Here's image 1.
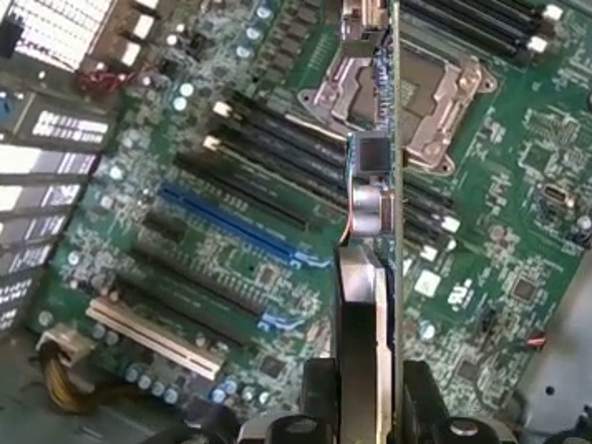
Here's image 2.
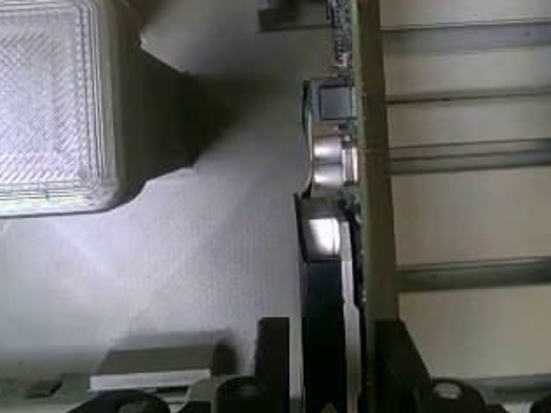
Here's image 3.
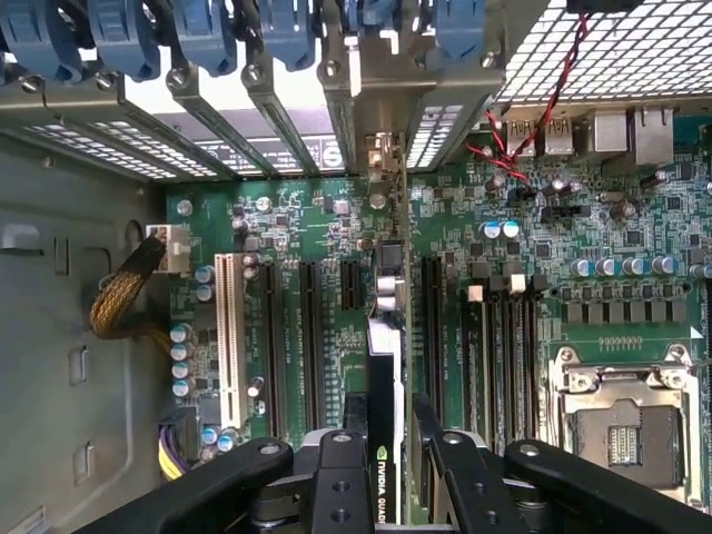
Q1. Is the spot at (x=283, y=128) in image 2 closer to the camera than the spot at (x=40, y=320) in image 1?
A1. Yes

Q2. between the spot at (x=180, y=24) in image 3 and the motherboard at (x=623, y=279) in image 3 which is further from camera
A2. The motherboard at (x=623, y=279) in image 3

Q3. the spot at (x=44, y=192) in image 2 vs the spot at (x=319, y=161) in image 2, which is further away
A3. The spot at (x=319, y=161) in image 2

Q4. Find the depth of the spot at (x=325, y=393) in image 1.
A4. Approx. 5.4 in

